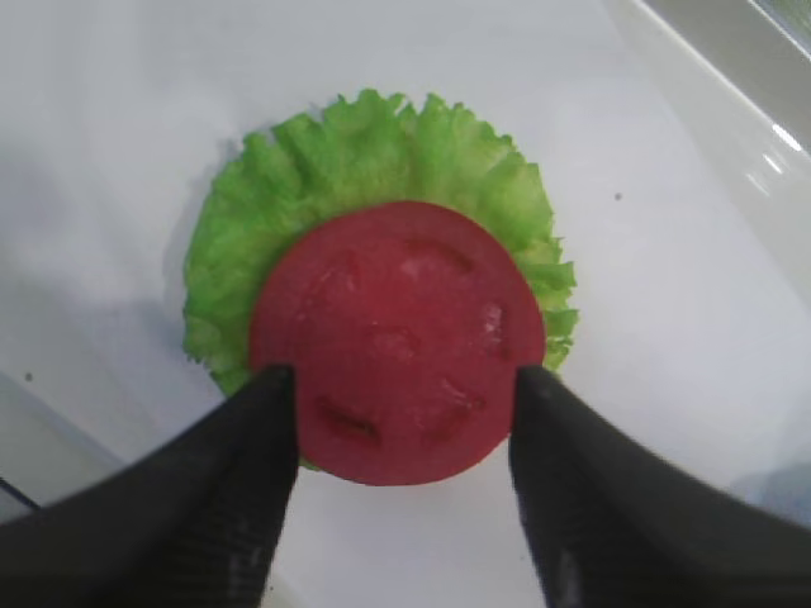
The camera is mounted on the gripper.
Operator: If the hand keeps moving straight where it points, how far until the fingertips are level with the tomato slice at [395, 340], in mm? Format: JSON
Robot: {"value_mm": 50}
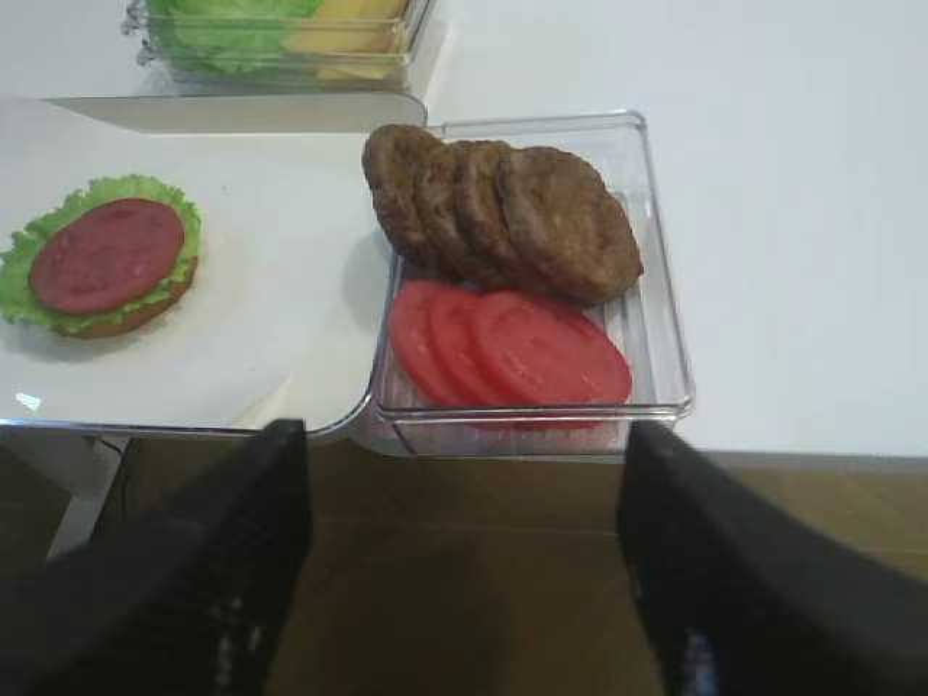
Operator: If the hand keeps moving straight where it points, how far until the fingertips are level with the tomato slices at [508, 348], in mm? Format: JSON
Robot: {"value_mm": 184}
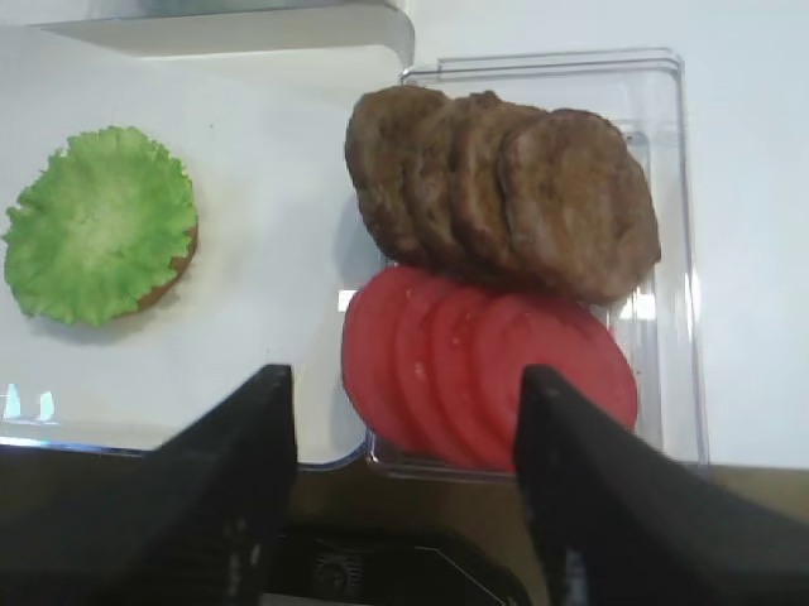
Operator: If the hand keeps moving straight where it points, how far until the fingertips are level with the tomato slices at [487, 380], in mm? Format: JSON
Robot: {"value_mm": 115}
